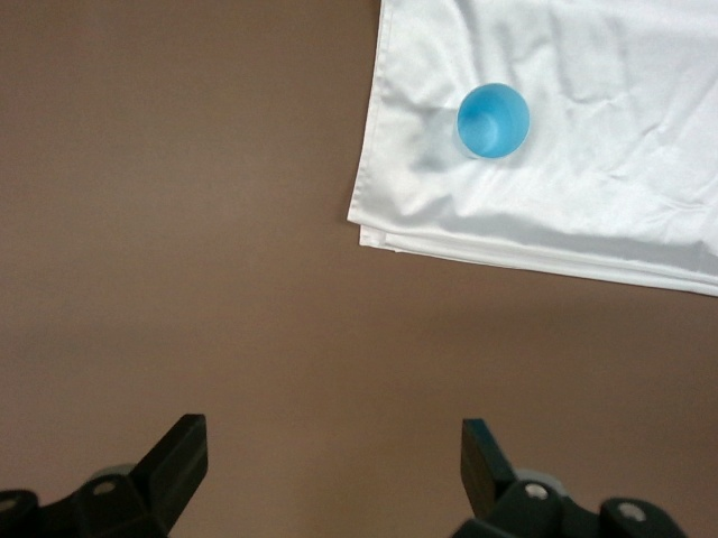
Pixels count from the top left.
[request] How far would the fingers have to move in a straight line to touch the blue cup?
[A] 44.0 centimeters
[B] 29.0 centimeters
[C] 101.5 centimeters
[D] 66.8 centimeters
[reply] [A] 44.0 centimeters
